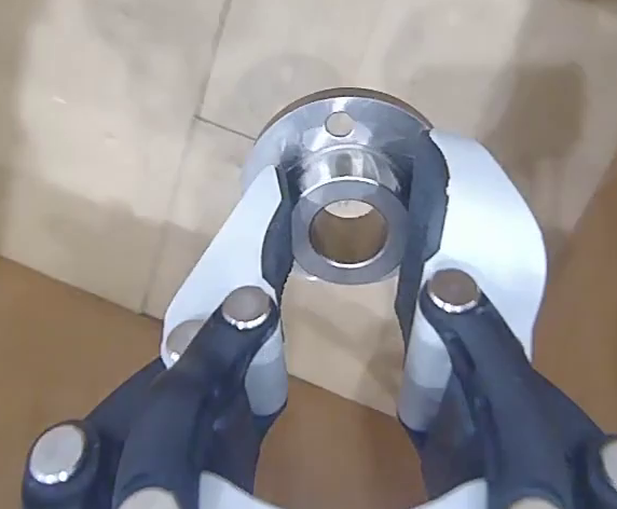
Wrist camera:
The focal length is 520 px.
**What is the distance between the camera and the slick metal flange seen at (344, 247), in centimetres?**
13.1 centimetres or so.

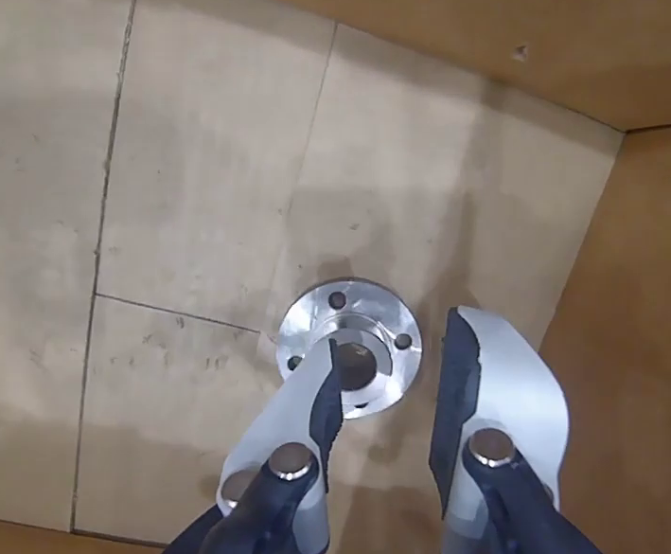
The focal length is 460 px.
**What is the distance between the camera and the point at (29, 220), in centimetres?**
17.2 centimetres or so.

